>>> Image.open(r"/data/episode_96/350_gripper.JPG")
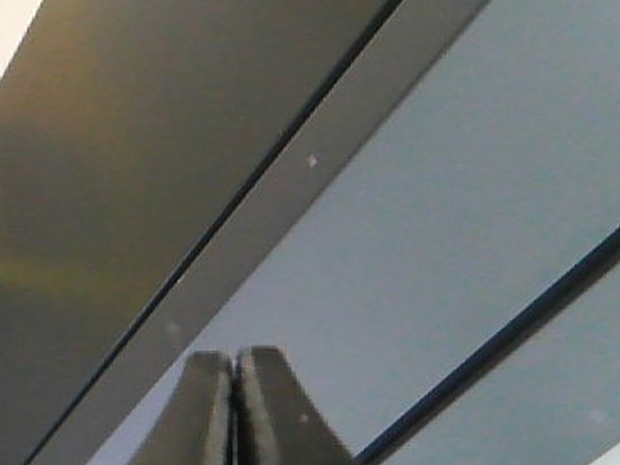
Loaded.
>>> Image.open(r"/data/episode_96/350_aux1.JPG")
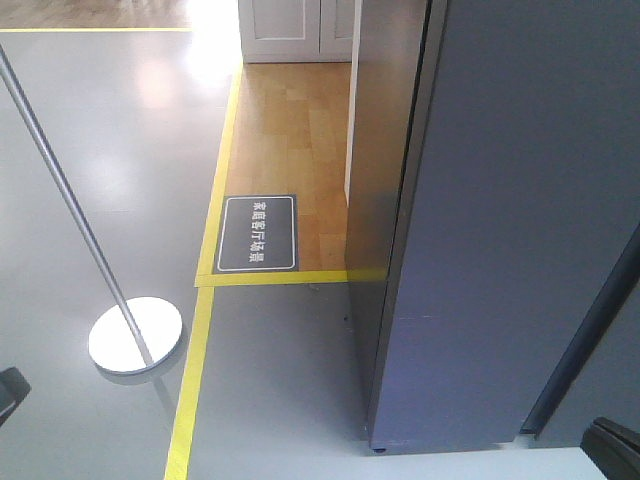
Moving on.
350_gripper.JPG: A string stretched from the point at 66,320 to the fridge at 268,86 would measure 396mm.
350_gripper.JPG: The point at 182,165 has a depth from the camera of 833mm.
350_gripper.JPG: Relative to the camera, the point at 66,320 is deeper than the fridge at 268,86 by 199mm.
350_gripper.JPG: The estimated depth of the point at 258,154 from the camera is 746mm.
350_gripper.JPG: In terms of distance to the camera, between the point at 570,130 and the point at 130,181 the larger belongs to the point at 130,181.
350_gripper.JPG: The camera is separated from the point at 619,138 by 762mm.
